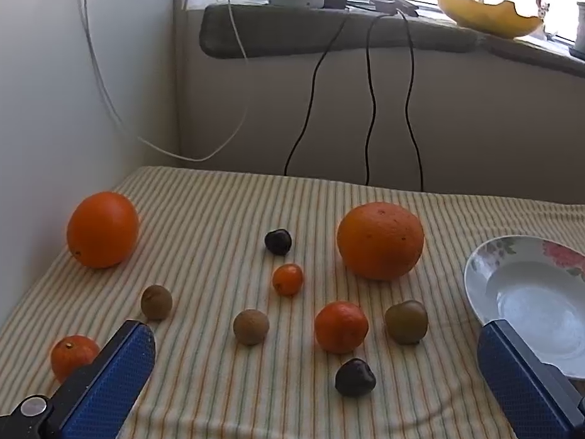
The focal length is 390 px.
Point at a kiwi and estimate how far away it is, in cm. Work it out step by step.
Position in the image: (406, 319)
Opposite edges: (386, 328), (428, 318)
Size in the image = sqrt((428 - 386)^2 + (328 - 318)^2) = 43 px
Actual size: about 3.1 cm
Distance from the camera = focal length * actual size / size in the image = 390 * 3.1 / 43 = 28.1 cm
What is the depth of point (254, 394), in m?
0.23
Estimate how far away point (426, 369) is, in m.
0.25
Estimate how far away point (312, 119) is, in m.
0.57
